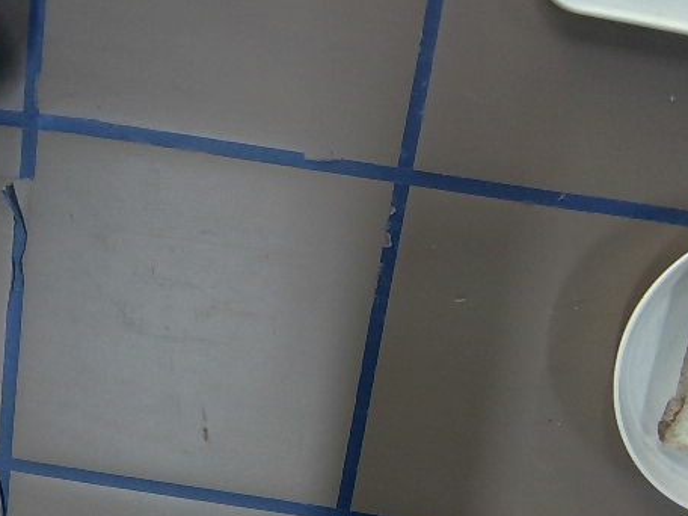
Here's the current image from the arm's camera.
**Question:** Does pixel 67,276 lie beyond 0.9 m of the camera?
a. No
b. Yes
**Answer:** a. No

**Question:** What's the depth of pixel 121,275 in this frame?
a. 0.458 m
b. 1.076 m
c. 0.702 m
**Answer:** a. 0.458 m

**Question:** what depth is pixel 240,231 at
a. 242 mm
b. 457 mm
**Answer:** b. 457 mm

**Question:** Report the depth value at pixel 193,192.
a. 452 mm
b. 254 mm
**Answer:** a. 452 mm

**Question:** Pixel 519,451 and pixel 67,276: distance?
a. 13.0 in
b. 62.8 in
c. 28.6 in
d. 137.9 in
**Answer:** a. 13.0 in

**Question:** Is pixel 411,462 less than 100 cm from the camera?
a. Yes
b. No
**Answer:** a. Yes

